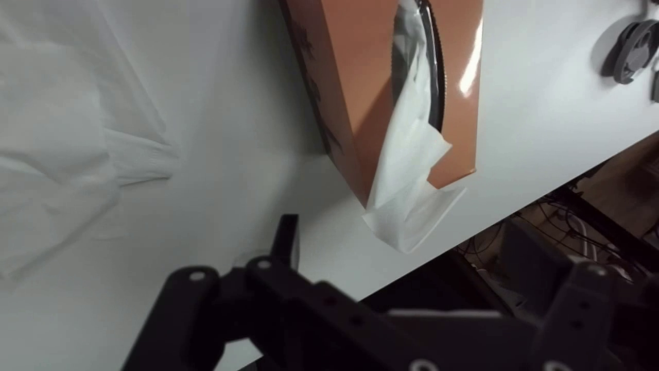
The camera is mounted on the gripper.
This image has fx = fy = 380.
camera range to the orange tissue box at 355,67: 10.0 inches
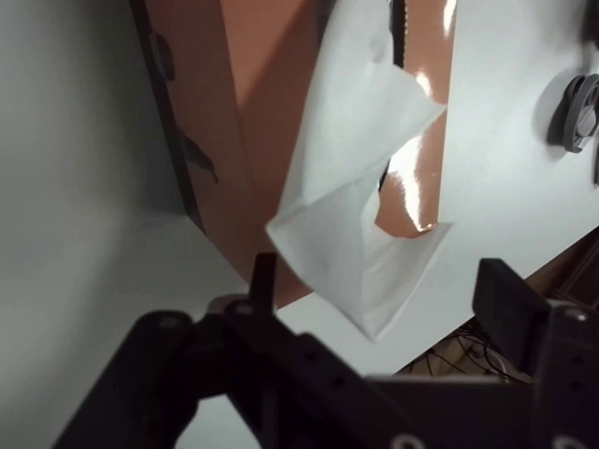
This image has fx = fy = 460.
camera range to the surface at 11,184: 9.8 inches
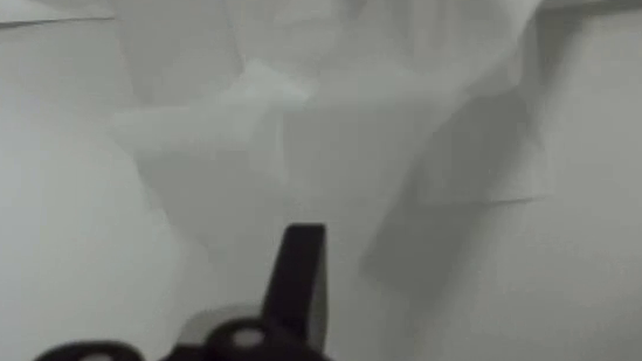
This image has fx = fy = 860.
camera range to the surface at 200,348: 4.9 inches
